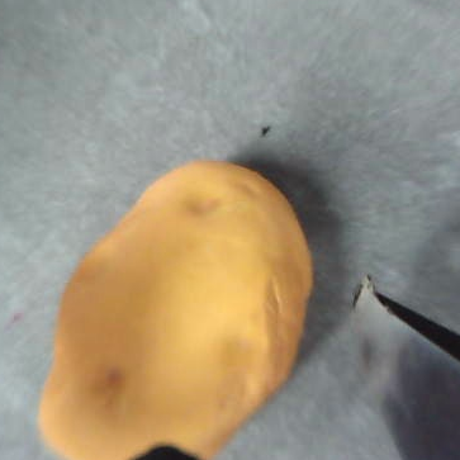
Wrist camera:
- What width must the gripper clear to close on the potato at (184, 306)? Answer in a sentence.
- The potato at (184, 306) has a width of 6.1 cm.
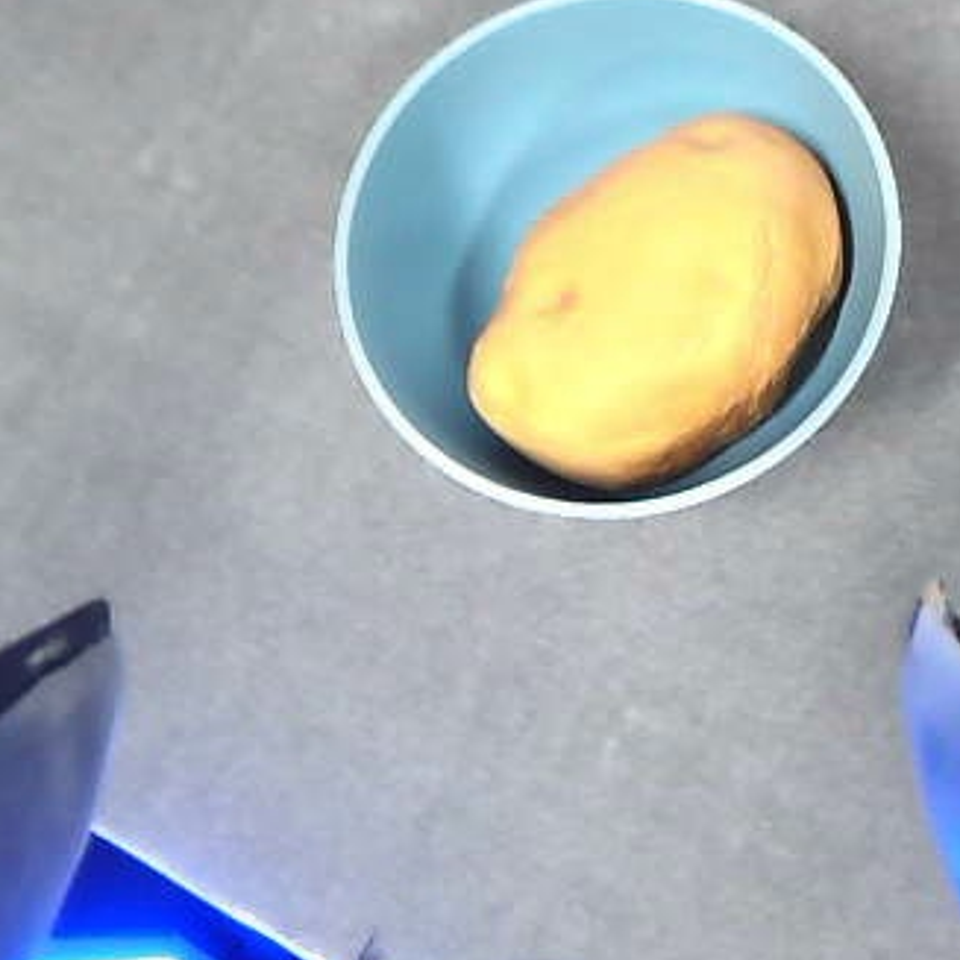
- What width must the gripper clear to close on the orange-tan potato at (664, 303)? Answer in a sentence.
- The orange-tan potato at (664, 303) has a width of 6.4 cm.
